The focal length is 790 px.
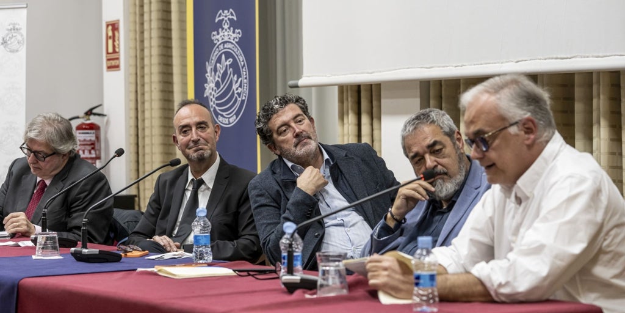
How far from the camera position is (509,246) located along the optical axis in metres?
2.25

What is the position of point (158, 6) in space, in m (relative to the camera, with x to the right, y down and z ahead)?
(-1.22, -1.19, 6.24)

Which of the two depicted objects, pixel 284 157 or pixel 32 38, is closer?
pixel 284 157

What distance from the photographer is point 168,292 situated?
2.29 metres

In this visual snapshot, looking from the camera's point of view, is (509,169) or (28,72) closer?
(509,169)

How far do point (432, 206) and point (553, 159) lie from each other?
963mm

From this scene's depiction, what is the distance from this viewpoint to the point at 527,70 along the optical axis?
3680mm

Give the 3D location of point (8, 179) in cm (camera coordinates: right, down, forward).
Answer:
(-186, 14, 480)

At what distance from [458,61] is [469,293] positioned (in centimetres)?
218

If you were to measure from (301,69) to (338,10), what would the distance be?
4.17 feet

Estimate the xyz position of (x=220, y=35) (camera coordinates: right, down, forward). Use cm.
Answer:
(-62, -81, 530)

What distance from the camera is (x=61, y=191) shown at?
3.99 m

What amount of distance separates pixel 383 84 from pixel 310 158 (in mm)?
1075

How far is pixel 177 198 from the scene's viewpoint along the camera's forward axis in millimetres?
4027

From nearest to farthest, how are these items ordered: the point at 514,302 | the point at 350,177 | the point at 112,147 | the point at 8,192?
1. the point at 514,302
2. the point at 350,177
3. the point at 8,192
4. the point at 112,147

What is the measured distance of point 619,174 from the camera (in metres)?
3.65

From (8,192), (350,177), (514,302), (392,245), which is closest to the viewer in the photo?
(514,302)

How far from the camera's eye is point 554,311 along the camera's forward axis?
186cm

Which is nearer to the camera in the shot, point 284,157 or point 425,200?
point 425,200

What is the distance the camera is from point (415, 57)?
420 centimetres

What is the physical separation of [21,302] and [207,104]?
295 cm

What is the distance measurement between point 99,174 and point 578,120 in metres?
2.60

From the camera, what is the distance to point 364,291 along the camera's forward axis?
2.18 meters
